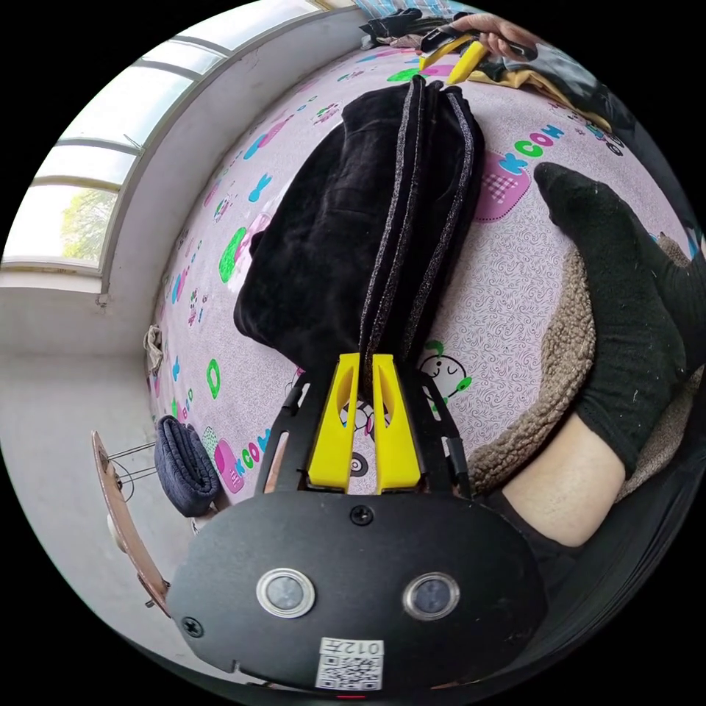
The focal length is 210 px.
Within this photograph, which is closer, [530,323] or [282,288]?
[530,323]

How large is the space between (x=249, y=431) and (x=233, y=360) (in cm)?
14.8

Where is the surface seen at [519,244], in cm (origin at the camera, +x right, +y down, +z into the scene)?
(16.8, -11.8, 15.2)

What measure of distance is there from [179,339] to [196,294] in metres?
0.21

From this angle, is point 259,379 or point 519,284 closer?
point 519,284

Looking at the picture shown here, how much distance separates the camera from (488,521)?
42 millimetres

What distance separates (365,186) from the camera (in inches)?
7.59

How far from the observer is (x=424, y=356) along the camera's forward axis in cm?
20.5

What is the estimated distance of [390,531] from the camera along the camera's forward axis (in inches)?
1.70

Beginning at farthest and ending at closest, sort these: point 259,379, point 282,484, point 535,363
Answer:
point 259,379 → point 535,363 → point 282,484

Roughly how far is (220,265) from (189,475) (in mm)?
590

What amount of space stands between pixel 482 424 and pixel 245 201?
2.399 ft

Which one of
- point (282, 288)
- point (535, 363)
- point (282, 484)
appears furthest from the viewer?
point (282, 288)

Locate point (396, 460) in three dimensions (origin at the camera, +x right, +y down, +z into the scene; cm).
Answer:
(1.4, 3.6, 6.9)

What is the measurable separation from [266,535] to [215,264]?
0.67 meters

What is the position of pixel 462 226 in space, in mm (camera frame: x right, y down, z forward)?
(111, -138, 172)

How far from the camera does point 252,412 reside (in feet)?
1.15

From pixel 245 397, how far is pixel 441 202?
0.43 metres

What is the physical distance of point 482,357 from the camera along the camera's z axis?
6.93 inches

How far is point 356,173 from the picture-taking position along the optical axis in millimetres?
191

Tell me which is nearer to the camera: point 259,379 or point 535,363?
point 535,363

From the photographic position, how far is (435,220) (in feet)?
0.55

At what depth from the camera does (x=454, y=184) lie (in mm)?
151
